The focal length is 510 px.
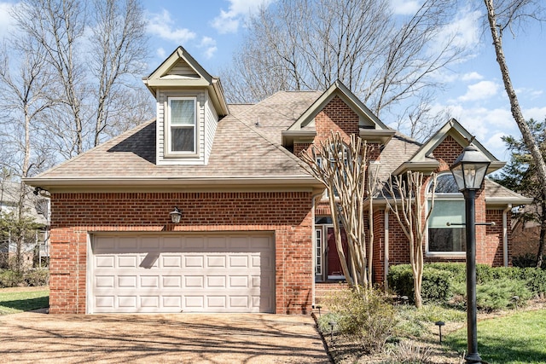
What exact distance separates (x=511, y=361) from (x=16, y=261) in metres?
25.7

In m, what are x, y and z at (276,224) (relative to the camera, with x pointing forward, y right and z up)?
(12.79, 0.10, -1.07)

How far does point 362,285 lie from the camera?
10055mm

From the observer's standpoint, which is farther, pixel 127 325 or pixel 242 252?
pixel 242 252

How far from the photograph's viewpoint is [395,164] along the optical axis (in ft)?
59.9

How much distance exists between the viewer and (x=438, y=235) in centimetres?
1606

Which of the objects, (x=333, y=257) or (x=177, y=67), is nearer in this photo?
(x=177, y=67)

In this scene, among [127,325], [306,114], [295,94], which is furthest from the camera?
[295,94]

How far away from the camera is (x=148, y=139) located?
14.5 meters

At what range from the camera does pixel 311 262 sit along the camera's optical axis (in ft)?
41.7

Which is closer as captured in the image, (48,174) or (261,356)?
(261,356)

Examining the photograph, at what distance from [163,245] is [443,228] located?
28.6 ft

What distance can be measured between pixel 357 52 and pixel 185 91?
56.2ft

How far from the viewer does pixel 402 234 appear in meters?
16.4

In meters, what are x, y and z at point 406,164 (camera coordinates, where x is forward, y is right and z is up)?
(15.73, 4.14, 0.53)

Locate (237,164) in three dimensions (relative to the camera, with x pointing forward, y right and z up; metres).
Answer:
(13.28, -0.93, 0.47)

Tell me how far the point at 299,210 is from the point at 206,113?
3.60 metres

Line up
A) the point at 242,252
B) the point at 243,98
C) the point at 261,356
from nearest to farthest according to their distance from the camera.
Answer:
the point at 261,356 → the point at 242,252 → the point at 243,98

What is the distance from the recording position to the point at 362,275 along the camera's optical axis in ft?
32.4

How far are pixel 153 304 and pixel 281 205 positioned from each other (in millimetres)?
4066

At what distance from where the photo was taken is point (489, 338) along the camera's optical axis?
895cm

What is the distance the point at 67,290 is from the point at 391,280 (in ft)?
29.7

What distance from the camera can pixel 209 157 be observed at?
13633mm
